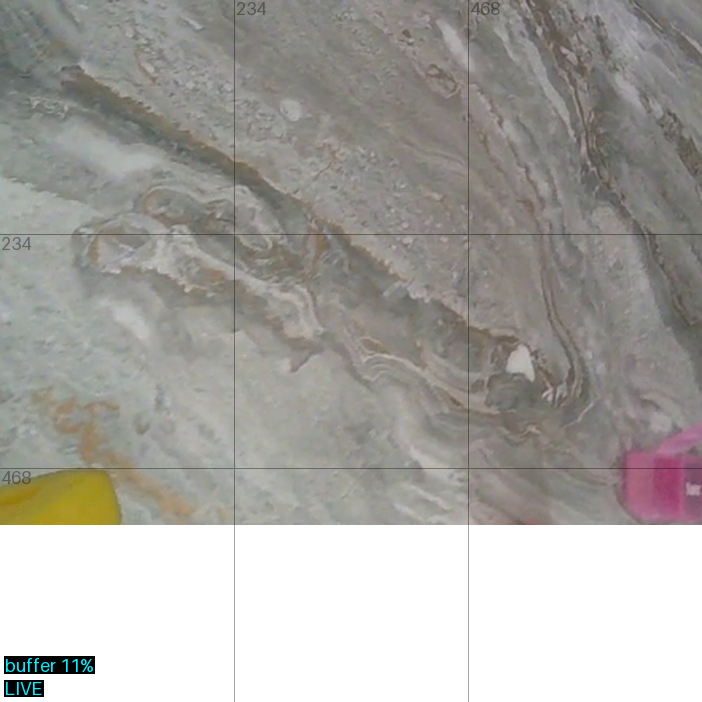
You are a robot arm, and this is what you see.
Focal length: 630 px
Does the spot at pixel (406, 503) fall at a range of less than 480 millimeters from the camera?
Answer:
yes
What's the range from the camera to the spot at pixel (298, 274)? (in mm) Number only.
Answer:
280
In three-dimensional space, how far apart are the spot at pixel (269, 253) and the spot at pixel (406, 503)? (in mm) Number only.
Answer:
132
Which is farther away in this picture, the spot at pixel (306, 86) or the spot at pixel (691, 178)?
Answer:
spot at pixel (691, 178)
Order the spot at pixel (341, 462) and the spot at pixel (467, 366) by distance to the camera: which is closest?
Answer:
spot at pixel (341, 462)
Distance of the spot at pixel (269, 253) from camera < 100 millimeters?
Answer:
no
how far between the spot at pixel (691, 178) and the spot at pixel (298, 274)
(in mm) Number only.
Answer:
335
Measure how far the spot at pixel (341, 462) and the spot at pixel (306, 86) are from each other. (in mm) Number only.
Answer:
172
